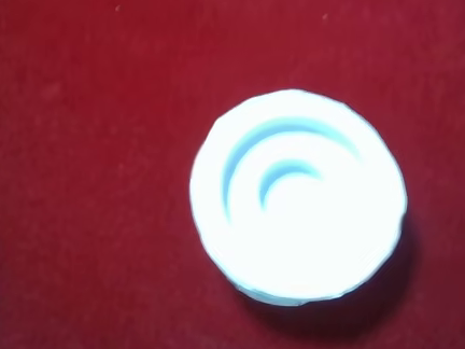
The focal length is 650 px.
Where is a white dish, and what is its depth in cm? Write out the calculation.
Position in the image: (297, 195)
Edge pixels: (238, 106), (353, 290)
Size in the image = √((353 - 238)² + (290 - 106)²) = 217 px
Real size ≈ 10.3 cm
Distance = focal length · real size / size in the image = 650 · 10.3 / 217 = 30.9 cm
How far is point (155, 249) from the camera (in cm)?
34.7
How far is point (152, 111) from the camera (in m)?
0.38
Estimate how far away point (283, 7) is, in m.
0.40
